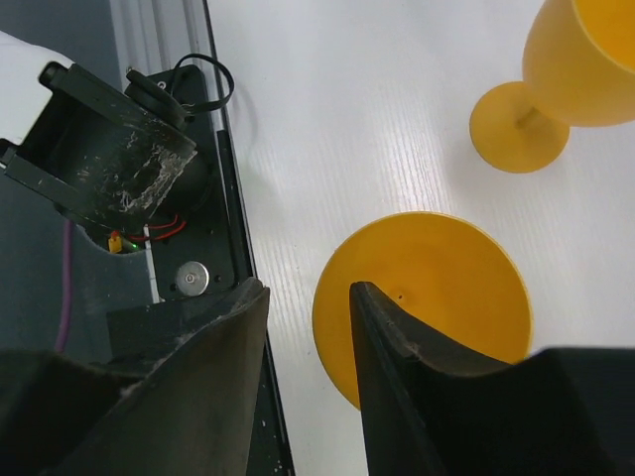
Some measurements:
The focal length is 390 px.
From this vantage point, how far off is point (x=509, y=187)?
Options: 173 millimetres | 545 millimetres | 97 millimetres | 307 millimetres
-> 307 millimetres
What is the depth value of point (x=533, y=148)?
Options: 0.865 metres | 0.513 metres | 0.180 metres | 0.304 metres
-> 0.304 metres
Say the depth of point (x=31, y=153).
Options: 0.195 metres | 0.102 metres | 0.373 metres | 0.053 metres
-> 0.195 metres
